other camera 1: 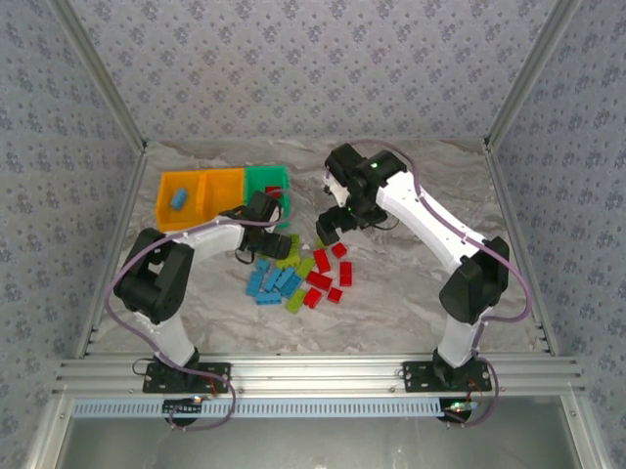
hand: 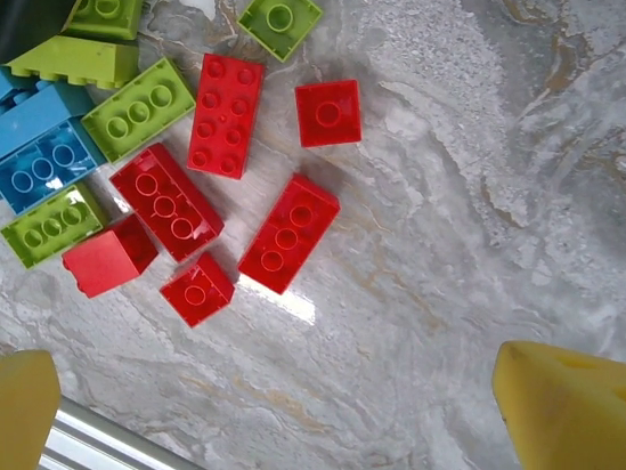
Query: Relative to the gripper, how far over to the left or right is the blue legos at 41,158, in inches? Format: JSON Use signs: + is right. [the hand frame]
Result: {"right_in": -5.2}
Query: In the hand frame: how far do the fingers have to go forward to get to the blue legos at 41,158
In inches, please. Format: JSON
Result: {"answer_in": 6.7}
